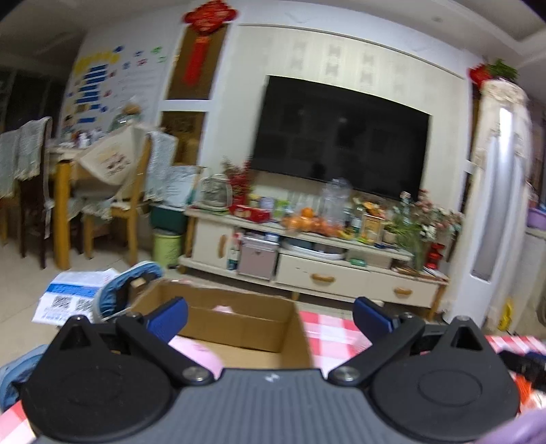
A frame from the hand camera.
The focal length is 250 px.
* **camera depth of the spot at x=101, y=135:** 1.30 m
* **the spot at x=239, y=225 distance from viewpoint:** 1.46 m
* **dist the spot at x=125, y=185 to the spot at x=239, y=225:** 0.77 m
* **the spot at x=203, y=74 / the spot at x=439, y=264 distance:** 2.29 m
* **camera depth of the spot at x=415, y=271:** 1.45 m
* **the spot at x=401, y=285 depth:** 1.44 m
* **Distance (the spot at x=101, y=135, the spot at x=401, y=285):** 2.16 m
